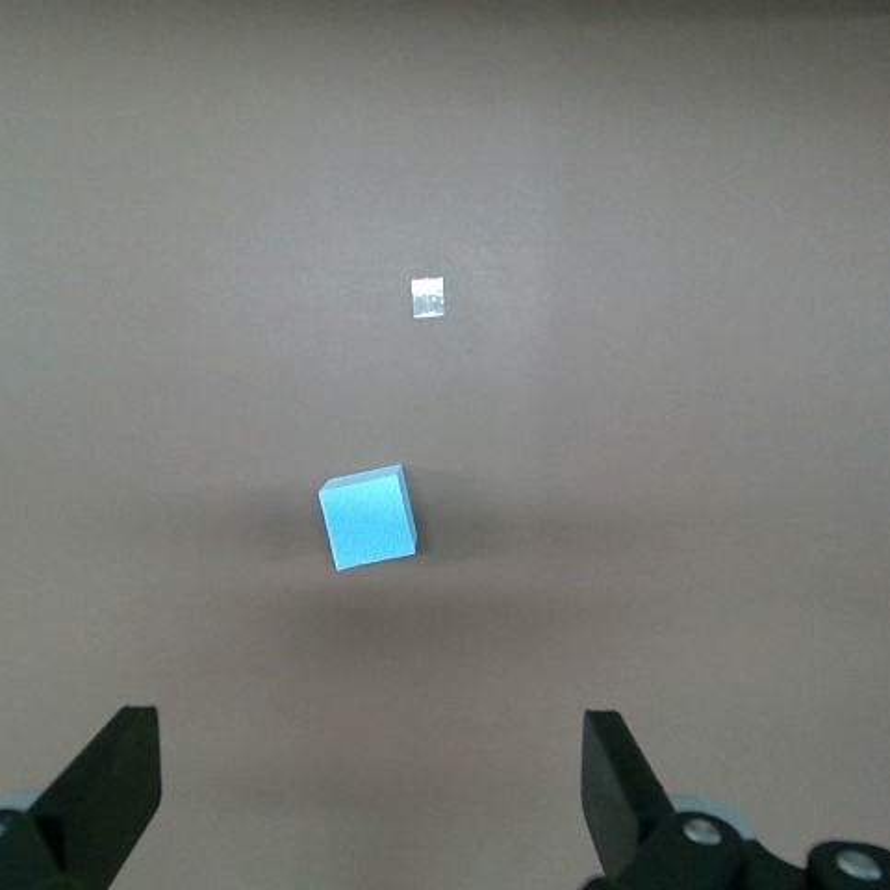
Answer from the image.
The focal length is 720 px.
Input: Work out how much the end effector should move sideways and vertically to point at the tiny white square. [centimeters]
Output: 1.6 centimetres to the right / 15.2 centimetres up
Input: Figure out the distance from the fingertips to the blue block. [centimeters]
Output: 36.3 centimetres
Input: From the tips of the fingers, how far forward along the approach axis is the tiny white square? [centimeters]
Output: 40.7 centimetres
